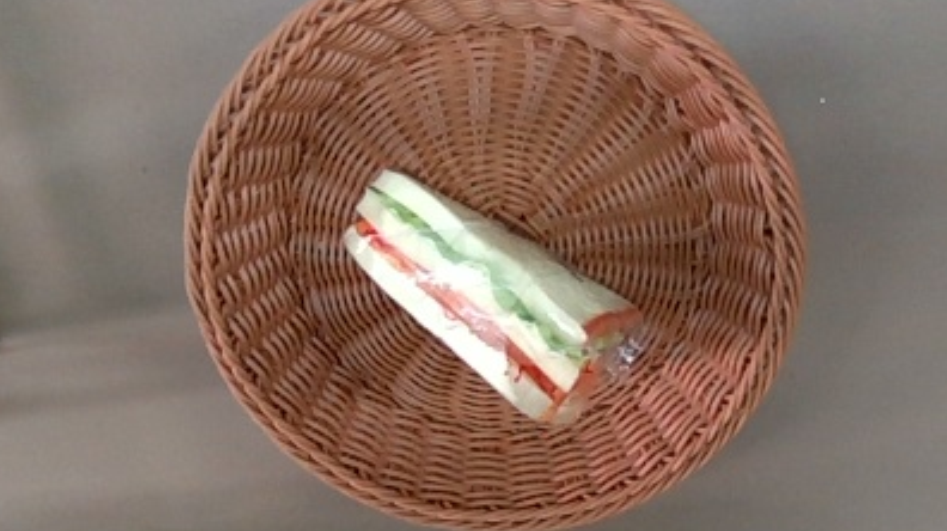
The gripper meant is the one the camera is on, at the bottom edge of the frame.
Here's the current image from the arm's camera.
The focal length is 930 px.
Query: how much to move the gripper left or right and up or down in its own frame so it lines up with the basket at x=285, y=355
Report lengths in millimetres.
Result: 126mm left, 67mm down.
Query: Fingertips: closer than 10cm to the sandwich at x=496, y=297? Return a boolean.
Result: False
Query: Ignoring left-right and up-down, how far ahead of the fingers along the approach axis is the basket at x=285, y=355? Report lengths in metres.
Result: 0.313m.
